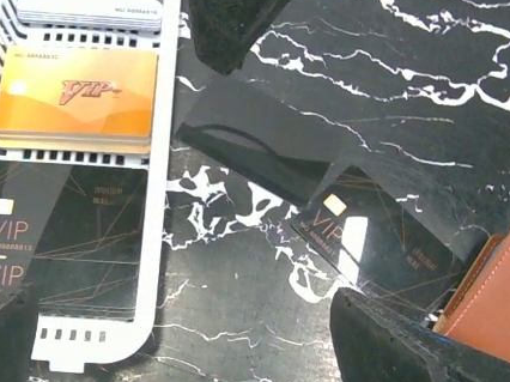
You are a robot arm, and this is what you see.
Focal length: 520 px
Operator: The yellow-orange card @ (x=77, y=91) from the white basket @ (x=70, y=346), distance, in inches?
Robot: About 5.6 inches
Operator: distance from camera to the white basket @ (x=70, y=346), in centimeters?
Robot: About 22.3 centimeters
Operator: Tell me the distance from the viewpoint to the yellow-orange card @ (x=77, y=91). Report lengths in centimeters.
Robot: About 28.5 centimeters
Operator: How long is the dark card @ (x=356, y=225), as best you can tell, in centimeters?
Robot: About 8.6 centimeters
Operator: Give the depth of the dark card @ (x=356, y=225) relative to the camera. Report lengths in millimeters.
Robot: About 285 millimeters
